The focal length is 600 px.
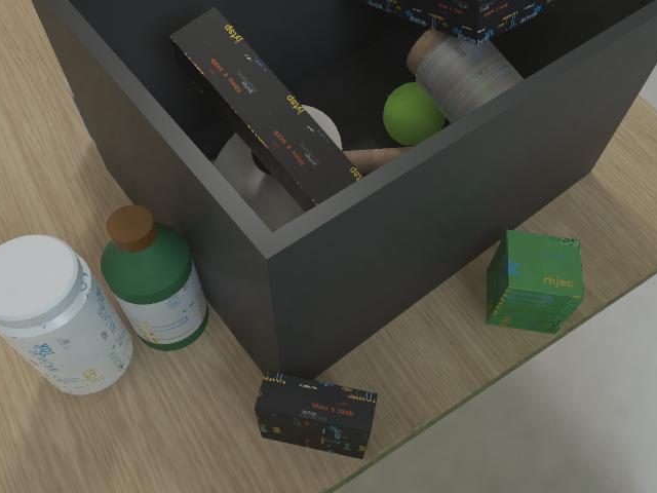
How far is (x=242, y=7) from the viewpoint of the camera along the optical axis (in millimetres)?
555

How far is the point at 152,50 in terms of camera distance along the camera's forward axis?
0.527 meters

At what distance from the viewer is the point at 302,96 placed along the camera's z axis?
66.6 cm

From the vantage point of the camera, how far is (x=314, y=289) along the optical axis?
36.2 cm

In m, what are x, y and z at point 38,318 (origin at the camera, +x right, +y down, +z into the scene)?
(-0.178, 0.044, 0.375)

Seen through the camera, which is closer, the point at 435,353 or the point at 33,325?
the point at 33,325

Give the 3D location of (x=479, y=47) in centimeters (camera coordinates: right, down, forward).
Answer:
(13.3, -17.4, 51.5)

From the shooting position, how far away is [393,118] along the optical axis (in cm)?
58.1

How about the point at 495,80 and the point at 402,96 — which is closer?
the point at 495,80

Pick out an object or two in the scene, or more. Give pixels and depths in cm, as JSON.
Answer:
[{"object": "bottle", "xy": [154, 279], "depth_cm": 41.8}, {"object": "jar", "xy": [52, 312], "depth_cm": 37.9}, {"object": "box", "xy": [315, 414], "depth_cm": 40.2}]

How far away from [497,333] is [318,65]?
36.3 cm

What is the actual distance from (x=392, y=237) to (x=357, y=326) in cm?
11.0

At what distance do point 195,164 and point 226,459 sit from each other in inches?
9.59

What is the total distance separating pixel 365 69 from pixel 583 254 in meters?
0.321

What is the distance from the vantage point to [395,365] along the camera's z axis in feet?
1.642

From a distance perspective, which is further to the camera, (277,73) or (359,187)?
(277,73)

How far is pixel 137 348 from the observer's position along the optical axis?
0.504 metres

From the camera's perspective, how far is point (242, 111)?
0.454m
